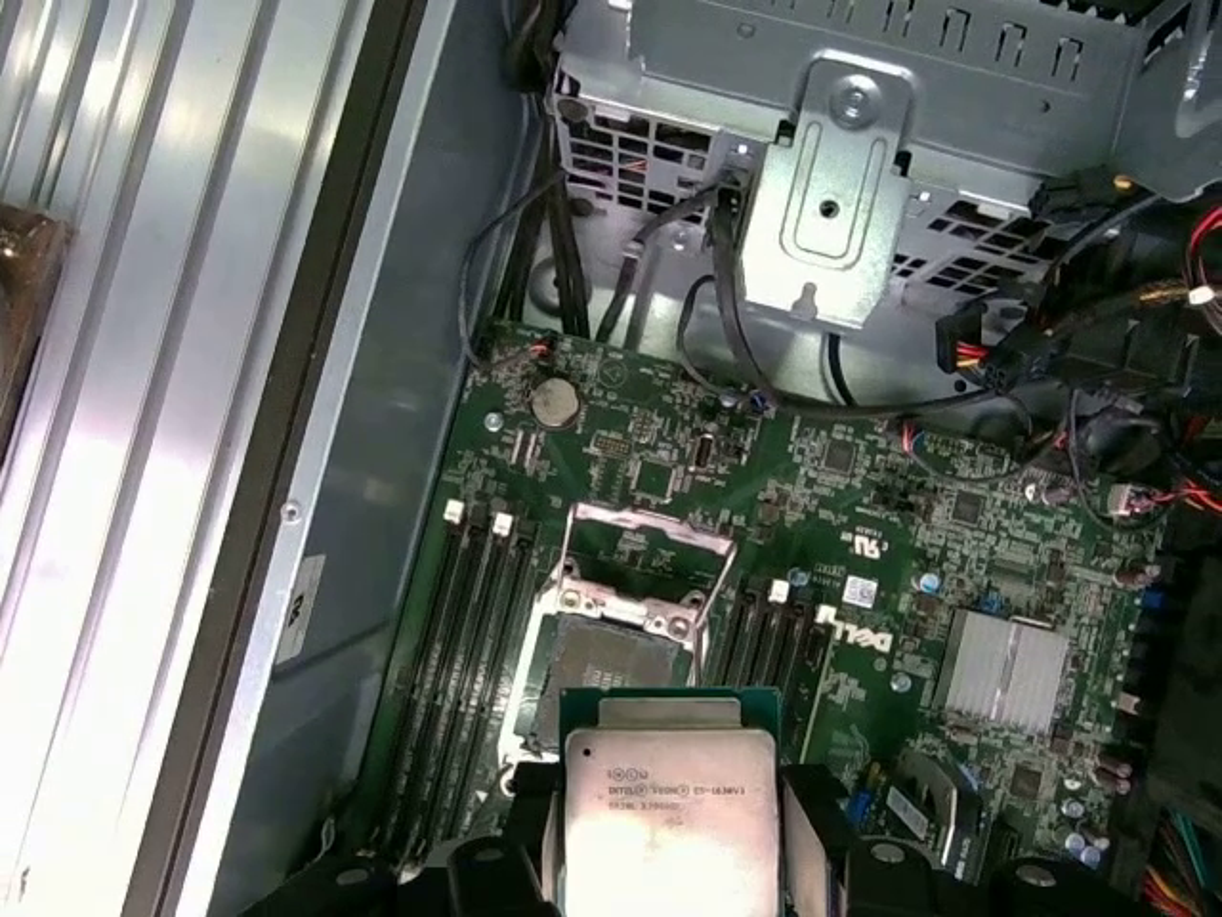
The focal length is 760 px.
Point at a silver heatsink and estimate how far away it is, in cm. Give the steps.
Position in the image: (1003, 667)
Edges: (946, 659), (1059, 685)
Apparent size = √((1059 - 946)² + (685 - 659)²) = 116 px
Physical size ≈ 4.5 cm
Distance from the camera = focal length · physical size / apparent size = 760 · 4.5 / 116 = 29.5 cm
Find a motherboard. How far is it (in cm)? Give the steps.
Position in the image: (940, 625)
Edges: (412, 580), (1109, 753)
Apparent size = √((1109 - 412)² + (753 - 580)²) = 718 px
Physical size ≈ 30.4 cm
Distance from the camera = focal length · physical size / apparent size = 760 · 30.4 / 718 = 32.2 cm
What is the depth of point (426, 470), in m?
0.31
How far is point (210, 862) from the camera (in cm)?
17.0
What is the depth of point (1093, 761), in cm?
31.5
